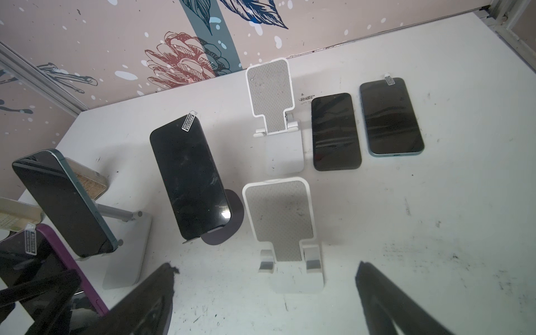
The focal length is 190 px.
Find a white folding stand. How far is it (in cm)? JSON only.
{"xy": [278, 203], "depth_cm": 18.4}
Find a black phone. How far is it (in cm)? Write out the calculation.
Position in the image: (335, 141)
Edge pixels: (312, 133), (356, 130)
Size in pixels = √((356 − 312)² + (133 − 130)²) = 44 px
Actual size ≈ 7.1 cm
Depth = focal length × actual size / size in pixels = 190 × 7.1 / 44 = 30.7 cm
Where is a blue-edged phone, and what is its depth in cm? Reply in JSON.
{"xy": [45, 173], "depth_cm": 23.1}
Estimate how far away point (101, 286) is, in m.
0.310
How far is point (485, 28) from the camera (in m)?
0.344
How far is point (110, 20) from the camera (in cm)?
46.7
